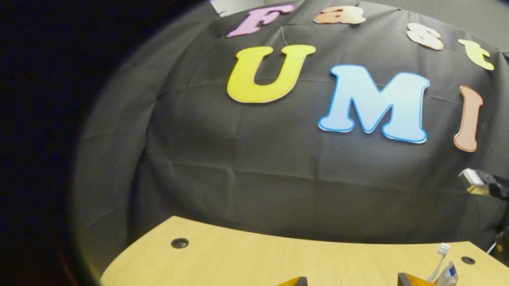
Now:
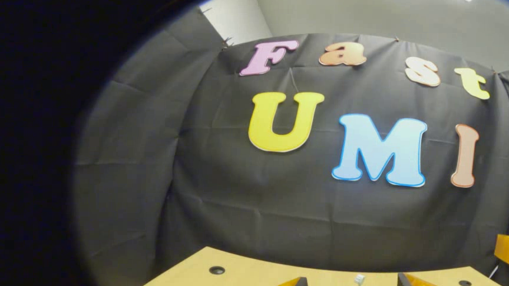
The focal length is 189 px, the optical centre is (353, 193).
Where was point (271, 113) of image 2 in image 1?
[255, 65]
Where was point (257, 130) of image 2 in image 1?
[237, 83]
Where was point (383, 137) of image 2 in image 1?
[380, 89]
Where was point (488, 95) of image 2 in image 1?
[492, 67]
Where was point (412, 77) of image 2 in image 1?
[413, 38]
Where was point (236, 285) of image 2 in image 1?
[202, 260]
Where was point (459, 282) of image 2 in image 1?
[462, 259]
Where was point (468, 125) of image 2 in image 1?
[473, 89]
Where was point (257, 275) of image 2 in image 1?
[225, 247]
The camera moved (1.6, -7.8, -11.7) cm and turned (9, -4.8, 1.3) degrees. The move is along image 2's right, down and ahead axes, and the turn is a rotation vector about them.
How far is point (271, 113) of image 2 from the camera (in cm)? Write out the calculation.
Match in image 1: (255, 65)
Lens distortion: too large to triangulate
Depth ≈ 74.4 cm
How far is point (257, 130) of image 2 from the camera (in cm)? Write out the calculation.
Match in image 1: (237, 83)
Lens distortion: too large to triangulate
Depth ≈ 74.0 cm
